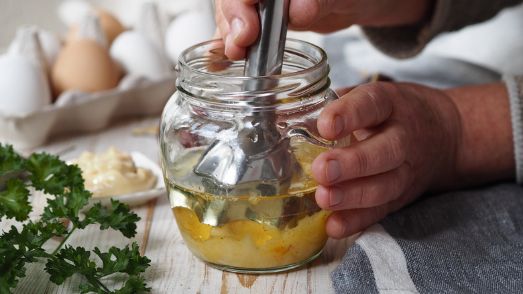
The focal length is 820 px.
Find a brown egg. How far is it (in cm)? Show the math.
Location: (84, 68)
Edges: (51, 70), (119, 67)
Span in the image = √((119 − 51)² + (70 − 67)²) = 68 px
Physical span ≈ 5.0 cm
Depth = focal length × physical span / span in the image = 820 × 5.0 / 68 = 60.3 cm
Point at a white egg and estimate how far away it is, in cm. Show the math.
Location: (138, 56)
Edges: (114, 40), (167, 72)
Span in the image = √((167 − 114)² + (72 − 40)²) = 62 px
Physical span ≈ 4.8 cm
Depth = focal length × physical span / span in the image = 820 × 4.8 / 62 = 63.5 cm
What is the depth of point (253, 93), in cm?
37.3
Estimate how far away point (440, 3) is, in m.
0.559
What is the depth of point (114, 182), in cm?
46.3
